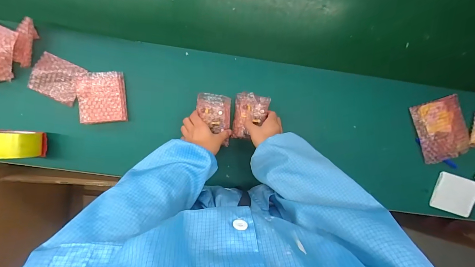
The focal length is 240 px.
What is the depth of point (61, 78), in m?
0.588
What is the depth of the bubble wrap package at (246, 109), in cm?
59.6
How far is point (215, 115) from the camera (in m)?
0.565
